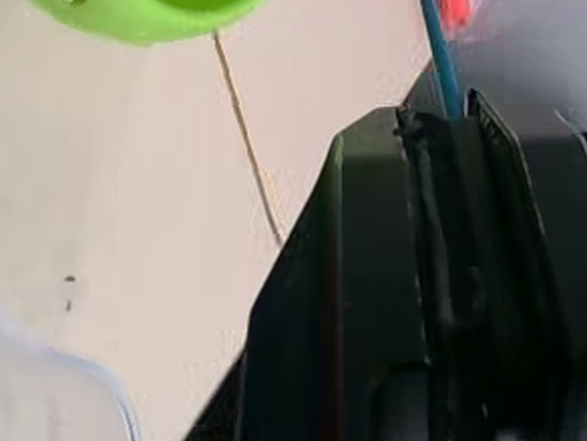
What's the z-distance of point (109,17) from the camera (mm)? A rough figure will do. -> 185 mm
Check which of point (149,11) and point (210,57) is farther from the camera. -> Point (210,57)
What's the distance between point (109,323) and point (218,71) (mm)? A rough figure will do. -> 125 mm
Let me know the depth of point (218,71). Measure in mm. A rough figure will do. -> 377 mm
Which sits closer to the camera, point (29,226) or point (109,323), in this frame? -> Point (29,226)
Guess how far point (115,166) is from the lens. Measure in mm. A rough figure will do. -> 322 mm
